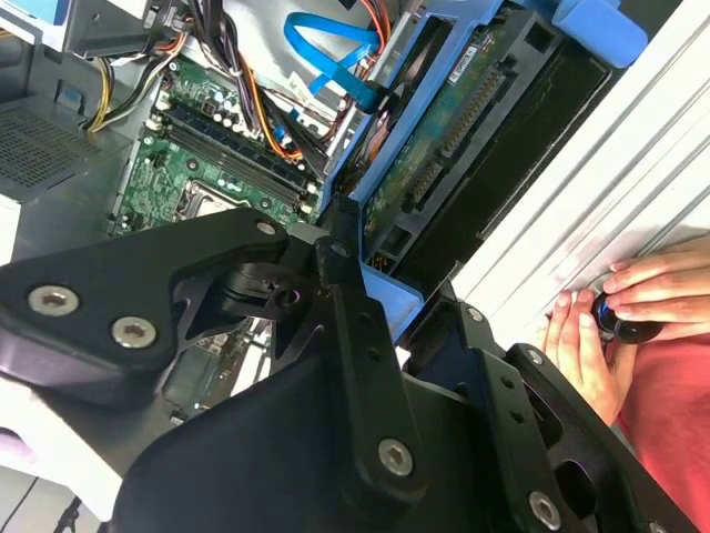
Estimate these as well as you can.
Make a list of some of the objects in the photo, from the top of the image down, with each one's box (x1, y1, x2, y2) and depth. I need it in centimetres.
multicolored wire bundle: [189, 0, 303, 161], 29.0 cm
blue cable: [284, 12, 379, 109], 20.3 cm
green motherboard: [363, 27, 506, 252], 11.0 cm
green motherboard: [113, 58, 321, 235], 39.9 cm

